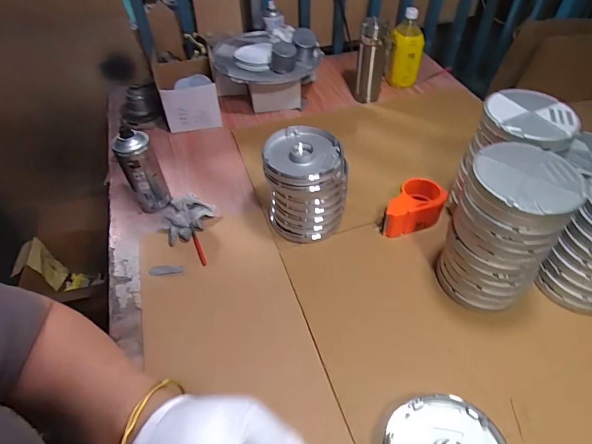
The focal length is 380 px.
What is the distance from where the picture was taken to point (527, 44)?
1.34 m

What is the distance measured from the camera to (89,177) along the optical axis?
1297mm

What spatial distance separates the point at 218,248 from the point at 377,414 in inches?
14.98

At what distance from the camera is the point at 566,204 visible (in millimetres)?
431

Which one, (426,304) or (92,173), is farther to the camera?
(92,173)

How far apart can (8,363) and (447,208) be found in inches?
27.26

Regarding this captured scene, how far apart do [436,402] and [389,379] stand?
0.10 m

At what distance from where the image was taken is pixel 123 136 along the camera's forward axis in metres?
0.65

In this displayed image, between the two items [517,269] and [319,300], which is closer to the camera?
[517,269]

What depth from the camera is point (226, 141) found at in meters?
0.90

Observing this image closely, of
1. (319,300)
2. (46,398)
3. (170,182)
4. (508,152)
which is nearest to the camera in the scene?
(46,398)

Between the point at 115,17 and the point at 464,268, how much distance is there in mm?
983

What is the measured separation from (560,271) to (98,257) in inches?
47.82

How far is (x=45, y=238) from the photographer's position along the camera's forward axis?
1213 mm

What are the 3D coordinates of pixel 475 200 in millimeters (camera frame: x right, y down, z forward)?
(240, -28, 489)

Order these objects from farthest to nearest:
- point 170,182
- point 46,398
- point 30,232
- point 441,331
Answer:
point 30,232, point 170,182, point 441,331, point 46,398

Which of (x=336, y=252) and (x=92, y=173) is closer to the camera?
(x=336, y=252)

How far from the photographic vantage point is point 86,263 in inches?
47.38

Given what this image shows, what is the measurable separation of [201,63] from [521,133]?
0.77 m

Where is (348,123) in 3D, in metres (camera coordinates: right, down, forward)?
(0.132, -0.245, 0.927)

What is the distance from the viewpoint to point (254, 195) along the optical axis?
775 mm

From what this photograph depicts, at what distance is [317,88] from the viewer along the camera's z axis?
1049 millimetres

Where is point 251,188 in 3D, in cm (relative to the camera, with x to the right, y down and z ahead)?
(-9.1, -7.1, 79.1)
